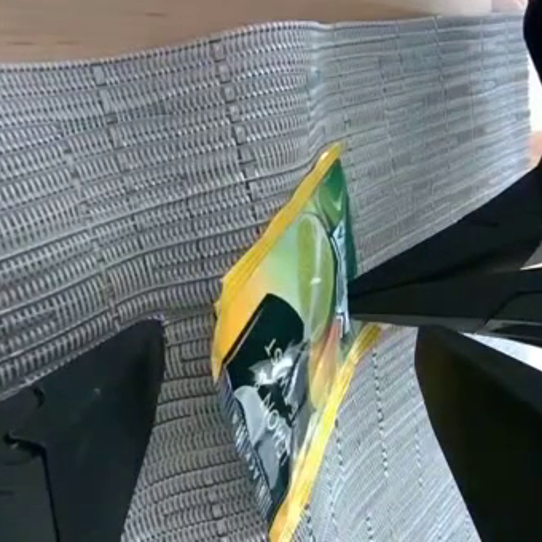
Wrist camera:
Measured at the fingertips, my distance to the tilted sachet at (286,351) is 0.012 m.
